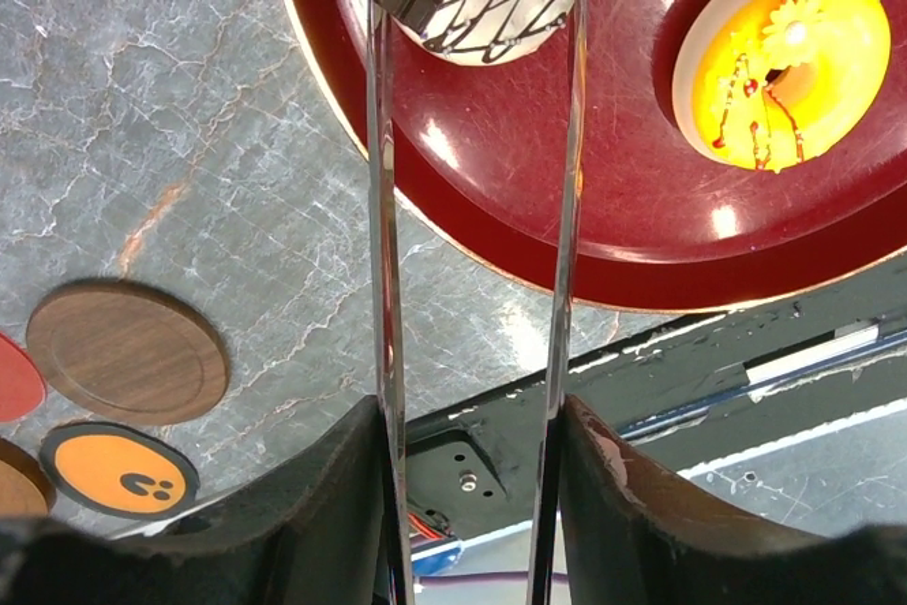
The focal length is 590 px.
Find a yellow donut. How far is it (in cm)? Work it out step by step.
Pixel: (780, 68)
Opposite edges: (674, 86), (880, 86)
Apparent span = 880 - 674 = 206 px
Real span ≈ 6.7 cm
Distance = focal length · real span / apparent span = 590 · 6.7 / 206 = 19.2 cm
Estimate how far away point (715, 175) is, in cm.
24.3
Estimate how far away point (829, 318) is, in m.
0.304
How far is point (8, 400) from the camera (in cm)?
30.0
